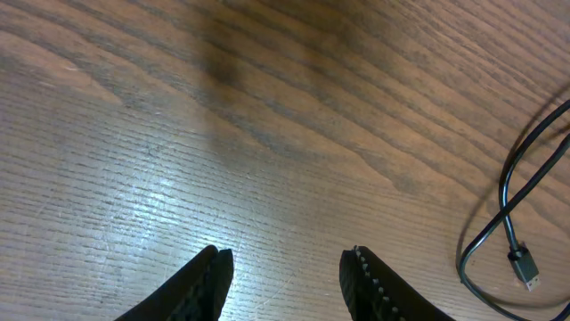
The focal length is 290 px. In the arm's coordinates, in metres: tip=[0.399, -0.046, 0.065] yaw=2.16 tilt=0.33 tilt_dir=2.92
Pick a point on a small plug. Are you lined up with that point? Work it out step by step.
Small plug: pixel (521, 259)
Spot straight below the gripper: (253, 189)
Offset right in the image ≈ 0.210 m
Offset up in the image ≈ -0.071 m
Image right, in the arm's axes = (cos(yaw), sin(yaw)) = (cos(2.16), sin(2.16)) = (-0.556, 0.831)
Image up, in the arm's axes = (-sin(yaw), cos(yaw)) = (-0.831, -0.556)
Move = offset right × image right + offset up × image up = 0.210 × (-0.556, 0.831) + (-0.071) × (-0.831, -0.556) = (-0.058, 0.214) m
Target = tip + move = (0.399, -0.046) + (-0.058, 0.214) = (0.341, 0.168) m
Length of the move = √((-0.058)² + 0.214²) = 0.222 m
Lined up (within 0.02 m)? 0.222 ≥ 0.02, so no
